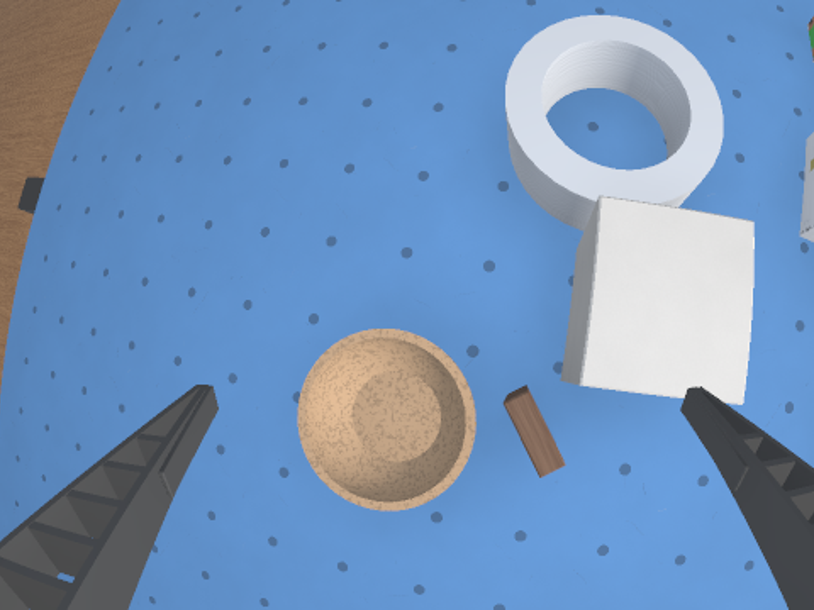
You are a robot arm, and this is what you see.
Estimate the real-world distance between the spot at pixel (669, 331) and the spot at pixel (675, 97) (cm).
13.9
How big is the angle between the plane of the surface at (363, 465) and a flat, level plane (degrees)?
43
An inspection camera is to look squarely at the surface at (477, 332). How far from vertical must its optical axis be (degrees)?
0
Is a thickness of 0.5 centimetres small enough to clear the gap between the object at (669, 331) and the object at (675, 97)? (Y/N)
Y.
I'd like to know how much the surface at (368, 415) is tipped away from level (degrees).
0
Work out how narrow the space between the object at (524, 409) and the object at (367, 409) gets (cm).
1.5
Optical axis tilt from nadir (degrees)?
15
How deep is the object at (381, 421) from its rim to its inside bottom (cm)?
2.6
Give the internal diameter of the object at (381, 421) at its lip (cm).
8.2
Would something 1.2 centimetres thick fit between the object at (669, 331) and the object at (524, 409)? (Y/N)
Y.
